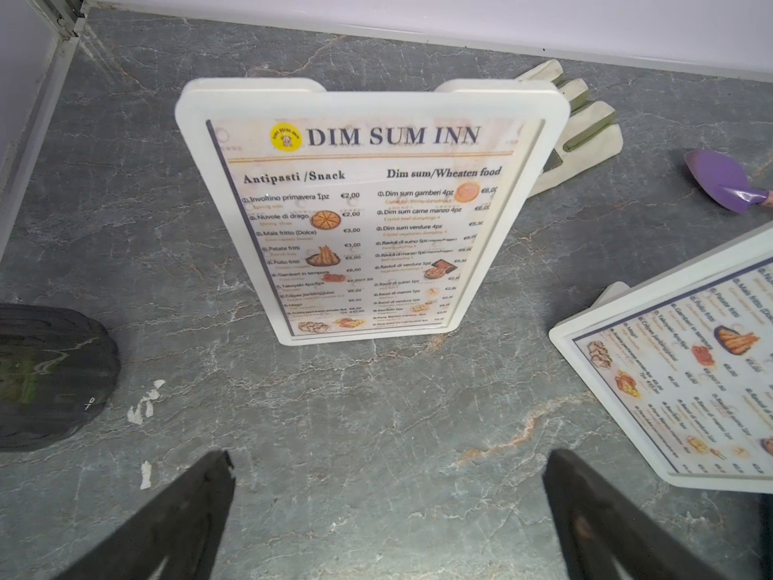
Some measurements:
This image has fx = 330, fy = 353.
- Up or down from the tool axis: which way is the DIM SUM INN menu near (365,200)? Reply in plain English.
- In the end effector's frame, the vertical direction toward the DIM SUM INN menu near (365,200) is up.
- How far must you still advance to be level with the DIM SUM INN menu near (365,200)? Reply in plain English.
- In the pointing direction, the distance still to close between the jaws and the DIM SUM INN menu near (365,200) is 4.4 in.
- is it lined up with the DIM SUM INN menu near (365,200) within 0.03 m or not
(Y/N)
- N
